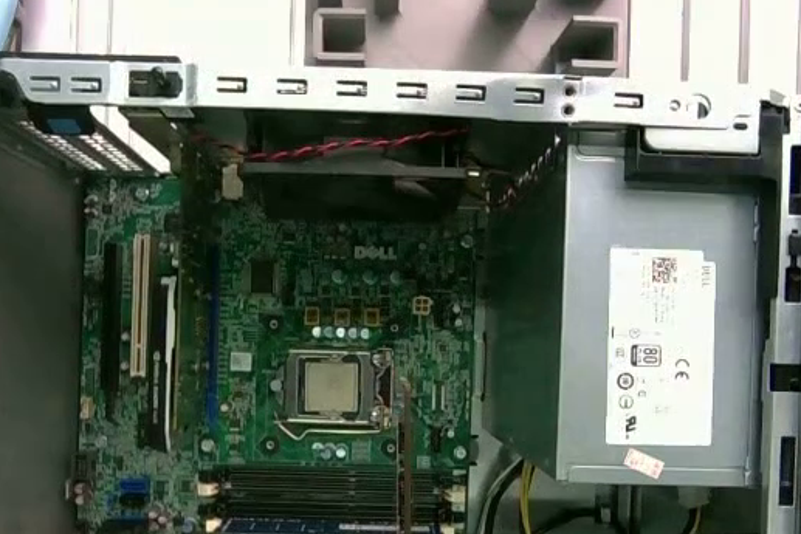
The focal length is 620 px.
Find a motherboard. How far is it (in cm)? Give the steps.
Location: (276, 358)
Endpoints: (82, 368), (472, 387)
Size in the image = sqrt((472 - 82)^2 + (387 - 368)^2) = 390 px
True size ≈ 24.1 cm
Depth = focal length * true size / size in the image = 620 * 24.1 / 390 = 38.3 cm
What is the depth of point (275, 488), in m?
0.38
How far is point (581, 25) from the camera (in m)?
0.35
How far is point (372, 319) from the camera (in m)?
0.38
